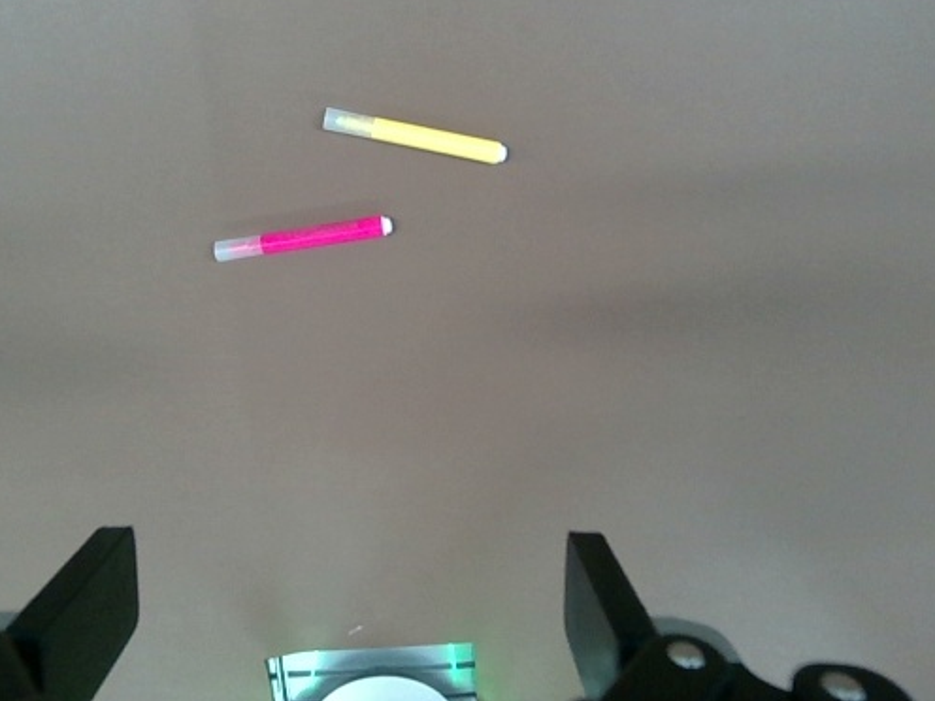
In a NumPy image array indexed as img[row, col] with row 0 at the top, is the row index of the yellow pen @ <342, 121> larger than that of the magenta-pink pen @ <362, 228>?
Answer: no
For a loop over y counting down from height-1 in top-left-origin pixel coordinates, which is reached first, the magenta-pink pen @ <362, 228> or the yellow pen @ <342, 121>?
Answer: the magenta-pink pen
